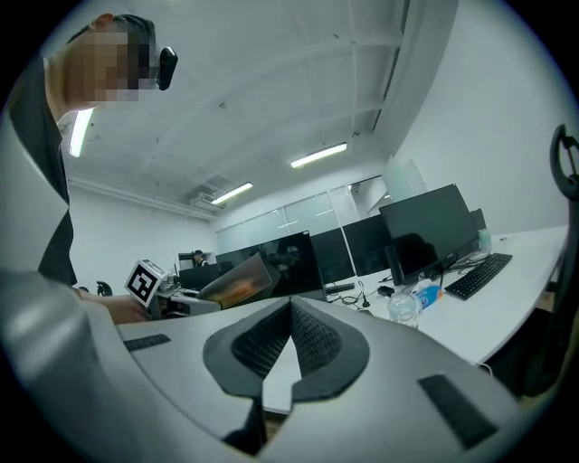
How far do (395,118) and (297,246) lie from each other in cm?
326.7

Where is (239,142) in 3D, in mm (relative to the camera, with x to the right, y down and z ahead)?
(-1139, -1902, 2569)

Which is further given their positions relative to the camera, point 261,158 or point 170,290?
point 261,158

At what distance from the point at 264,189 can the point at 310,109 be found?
2.225 metres

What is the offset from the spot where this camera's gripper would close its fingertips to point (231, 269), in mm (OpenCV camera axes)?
(-362, 187, 670)

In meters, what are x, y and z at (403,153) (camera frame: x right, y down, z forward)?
(2.229, -1.535, 2.071)

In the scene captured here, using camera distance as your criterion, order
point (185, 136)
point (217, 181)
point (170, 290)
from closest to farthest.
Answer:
point (170, 290) < point (185, 136) < point (217, 181)

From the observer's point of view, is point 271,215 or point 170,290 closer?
point 170,290

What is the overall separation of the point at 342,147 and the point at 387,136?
1309 mm

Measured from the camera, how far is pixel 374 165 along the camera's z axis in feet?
9.347

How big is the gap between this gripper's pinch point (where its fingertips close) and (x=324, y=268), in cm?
91.3

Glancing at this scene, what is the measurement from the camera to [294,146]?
3.161m

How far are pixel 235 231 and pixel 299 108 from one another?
338.3 centimetres

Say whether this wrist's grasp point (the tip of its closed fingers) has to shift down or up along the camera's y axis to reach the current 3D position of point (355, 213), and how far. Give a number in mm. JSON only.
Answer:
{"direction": "up", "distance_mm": 412}

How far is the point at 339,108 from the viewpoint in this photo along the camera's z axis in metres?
2.176

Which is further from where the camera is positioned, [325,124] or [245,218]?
[245,218]

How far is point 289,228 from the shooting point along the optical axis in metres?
3.301

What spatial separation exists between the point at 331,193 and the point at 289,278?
284.1 cm

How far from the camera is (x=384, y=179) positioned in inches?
107.59

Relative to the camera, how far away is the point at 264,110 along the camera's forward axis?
2.001 m

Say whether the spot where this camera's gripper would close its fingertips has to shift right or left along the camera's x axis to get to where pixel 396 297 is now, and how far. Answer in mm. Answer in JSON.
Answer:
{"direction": "right", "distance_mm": 274}

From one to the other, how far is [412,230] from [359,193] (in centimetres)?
277.8

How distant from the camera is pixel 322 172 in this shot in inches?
126.44

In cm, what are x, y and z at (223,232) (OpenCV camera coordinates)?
(-206.0, 9.3, 390.3)

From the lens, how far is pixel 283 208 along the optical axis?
3416 mm

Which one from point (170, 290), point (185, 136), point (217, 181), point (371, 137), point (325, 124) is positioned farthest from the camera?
point (217, 181)

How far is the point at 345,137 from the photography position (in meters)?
3.088
